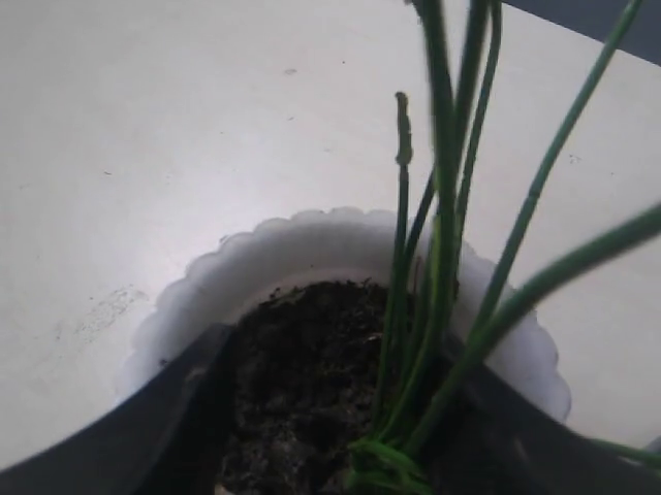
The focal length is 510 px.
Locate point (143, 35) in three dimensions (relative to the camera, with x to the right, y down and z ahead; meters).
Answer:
(-0.151, -0.153, 0.416)

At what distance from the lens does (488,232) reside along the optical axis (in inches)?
10.36

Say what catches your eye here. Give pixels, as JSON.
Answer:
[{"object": "dark crumbly soil", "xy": [301, 381]}]

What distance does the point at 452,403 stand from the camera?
9.1cm

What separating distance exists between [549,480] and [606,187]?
0.829 feet

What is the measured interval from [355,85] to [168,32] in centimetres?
17.2

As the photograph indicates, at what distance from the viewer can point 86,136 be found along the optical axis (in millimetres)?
336

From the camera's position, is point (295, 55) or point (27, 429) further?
point (295, 55)

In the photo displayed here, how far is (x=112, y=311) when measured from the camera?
24.7 centimetres

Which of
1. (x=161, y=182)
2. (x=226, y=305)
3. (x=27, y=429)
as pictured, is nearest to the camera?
(x=226, y=305)

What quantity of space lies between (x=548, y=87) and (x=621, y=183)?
89 mm

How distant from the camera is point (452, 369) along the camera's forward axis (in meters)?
0.094

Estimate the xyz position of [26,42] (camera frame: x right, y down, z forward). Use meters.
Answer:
(-0.248, -0.149, 0.421)

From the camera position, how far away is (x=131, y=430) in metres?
0.073

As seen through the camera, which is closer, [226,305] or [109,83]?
[226,305]

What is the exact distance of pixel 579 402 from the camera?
0.205 meters

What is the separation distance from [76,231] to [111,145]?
0.071 meters

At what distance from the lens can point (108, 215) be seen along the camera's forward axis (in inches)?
11.36
